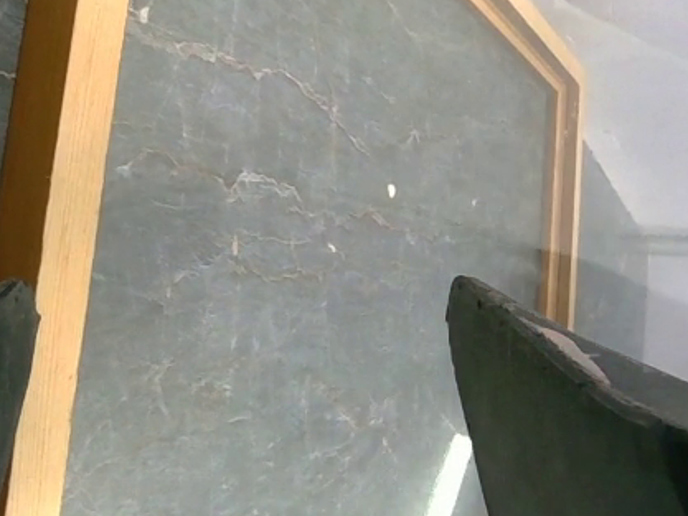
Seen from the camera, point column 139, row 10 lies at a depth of 19 cm.
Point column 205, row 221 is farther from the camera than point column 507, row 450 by 10 cm.
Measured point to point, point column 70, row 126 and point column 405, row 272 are 21 cm apart.
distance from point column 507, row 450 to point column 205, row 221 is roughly 13 cm
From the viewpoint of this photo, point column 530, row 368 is 11 cm away.
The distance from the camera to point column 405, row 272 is 34 cm.
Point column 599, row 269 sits 67 cm from the camera.
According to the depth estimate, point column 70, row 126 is 15 cm from the camera.
